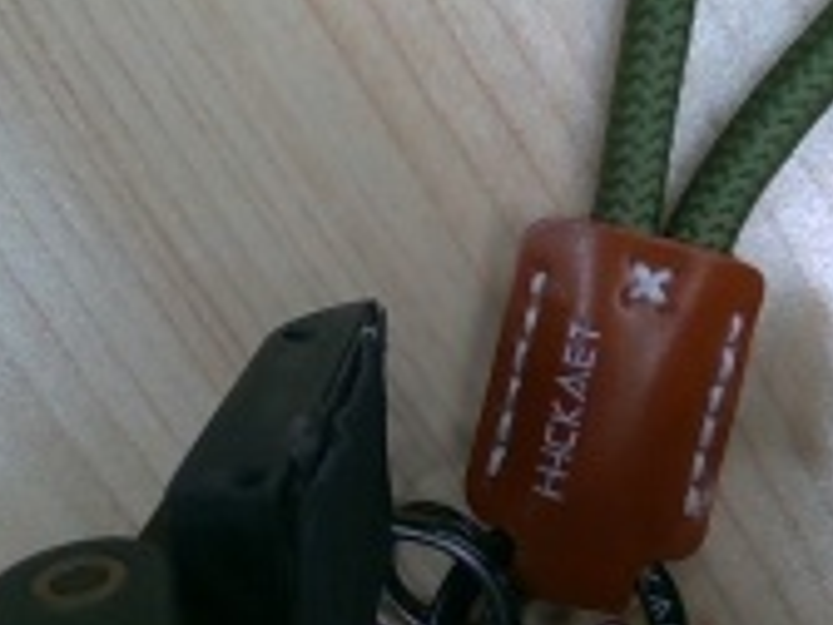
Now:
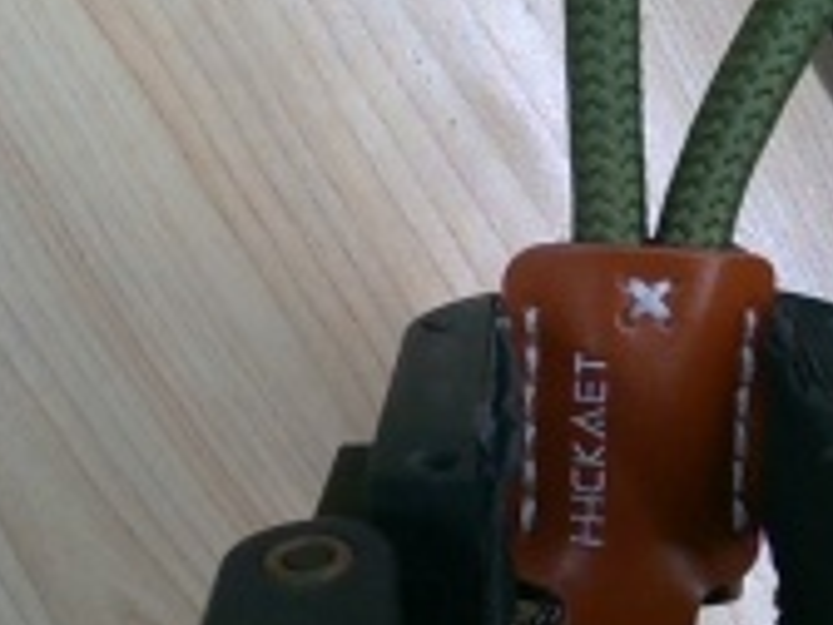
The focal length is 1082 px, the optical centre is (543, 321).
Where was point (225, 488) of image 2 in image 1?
hidden
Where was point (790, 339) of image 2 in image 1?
on the gripper
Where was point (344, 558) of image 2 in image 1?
on the gripper
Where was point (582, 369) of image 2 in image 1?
moved
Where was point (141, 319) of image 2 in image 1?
[147, 158]
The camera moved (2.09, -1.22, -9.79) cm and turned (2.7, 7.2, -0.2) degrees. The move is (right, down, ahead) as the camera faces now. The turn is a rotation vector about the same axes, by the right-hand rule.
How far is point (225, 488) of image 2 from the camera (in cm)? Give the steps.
Same point in image 1: hidden, so can't triangulate
Depth by eye ≈ 21.2 cm
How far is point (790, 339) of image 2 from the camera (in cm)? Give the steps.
Same point in image 1: it moves with the camera, so can't triangulate
Depth by eye ≈ 9.6 cm
